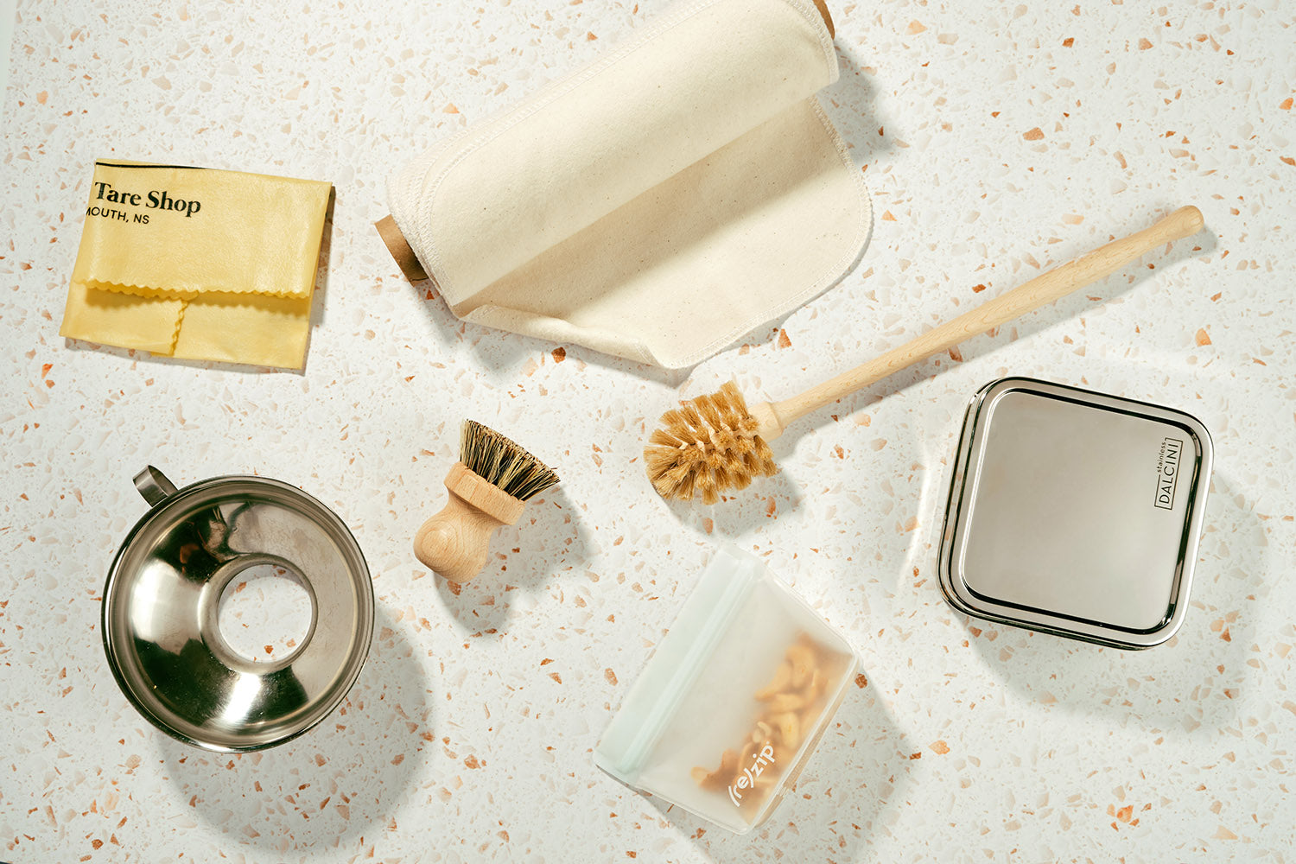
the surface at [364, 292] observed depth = 47 cm
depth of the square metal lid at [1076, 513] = 43 cm
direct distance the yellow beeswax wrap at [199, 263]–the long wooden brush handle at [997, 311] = 42 cm
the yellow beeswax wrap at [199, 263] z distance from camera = 47 cm
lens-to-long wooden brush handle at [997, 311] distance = 45 cm
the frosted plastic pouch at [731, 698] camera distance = 44 cm
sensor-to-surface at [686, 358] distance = 48 cm
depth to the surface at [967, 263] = 48 cm
